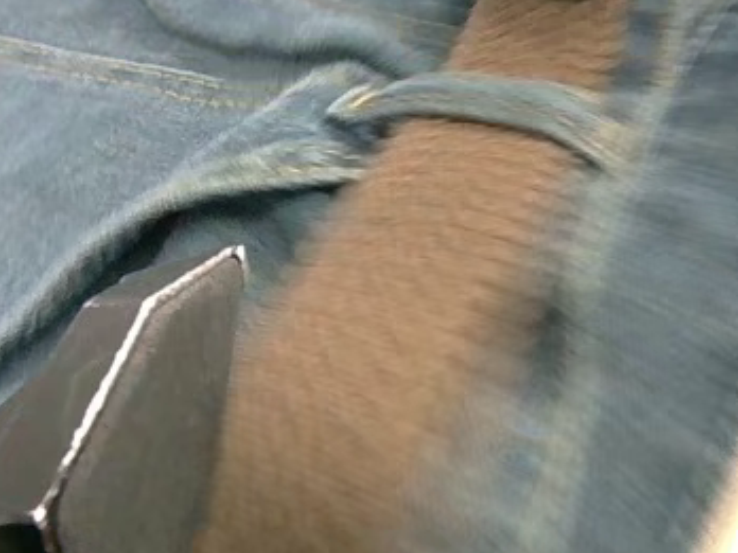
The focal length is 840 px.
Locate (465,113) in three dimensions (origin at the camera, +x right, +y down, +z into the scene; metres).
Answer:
(0.019, -0.033, 0.166)

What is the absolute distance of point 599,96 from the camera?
166 millimetres

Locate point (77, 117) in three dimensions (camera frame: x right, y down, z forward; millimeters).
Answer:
(-72, -39, 212)

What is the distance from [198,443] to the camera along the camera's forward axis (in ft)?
0.28

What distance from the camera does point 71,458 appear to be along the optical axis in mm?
64

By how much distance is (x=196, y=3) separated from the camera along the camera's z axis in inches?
9.13

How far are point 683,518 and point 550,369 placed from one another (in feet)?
0.10

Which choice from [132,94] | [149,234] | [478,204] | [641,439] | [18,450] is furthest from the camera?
[132,94]

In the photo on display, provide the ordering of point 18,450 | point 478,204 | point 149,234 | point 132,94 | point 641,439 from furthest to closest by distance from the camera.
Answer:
point 132,94 > point 149,234 > point 478,204 > point 641,439 > point 18,450

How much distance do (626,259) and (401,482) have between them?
0.190 feet

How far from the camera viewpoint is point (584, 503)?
0.395 ft

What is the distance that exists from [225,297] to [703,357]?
79 mm

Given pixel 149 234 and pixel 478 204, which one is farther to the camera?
pixel 149 234

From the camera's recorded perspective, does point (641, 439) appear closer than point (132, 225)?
Yes

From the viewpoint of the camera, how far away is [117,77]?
0.718 ft

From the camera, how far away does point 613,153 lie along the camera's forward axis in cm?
15.7

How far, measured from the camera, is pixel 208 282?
0.09m

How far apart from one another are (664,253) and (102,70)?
15.3cm

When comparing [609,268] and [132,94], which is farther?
[132,94]

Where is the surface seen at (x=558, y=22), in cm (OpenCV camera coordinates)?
(4.2, -5.7, 17.9)

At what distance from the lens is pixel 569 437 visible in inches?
5.01
